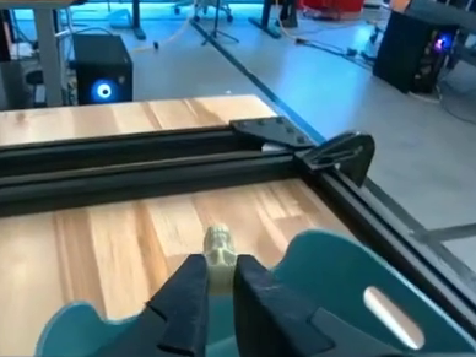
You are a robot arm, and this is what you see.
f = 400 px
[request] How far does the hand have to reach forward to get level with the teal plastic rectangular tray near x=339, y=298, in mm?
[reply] Roughly 80 mm ahead of the tips.
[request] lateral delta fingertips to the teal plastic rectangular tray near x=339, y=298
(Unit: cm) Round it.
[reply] Maybe 7 cm right.
